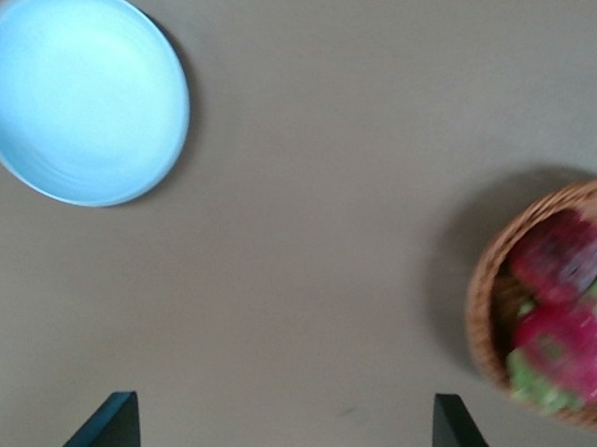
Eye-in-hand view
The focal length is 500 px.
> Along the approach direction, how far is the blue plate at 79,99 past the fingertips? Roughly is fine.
about 33 cm
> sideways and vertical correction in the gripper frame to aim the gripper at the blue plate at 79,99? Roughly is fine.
22 cm left; 16 cm up
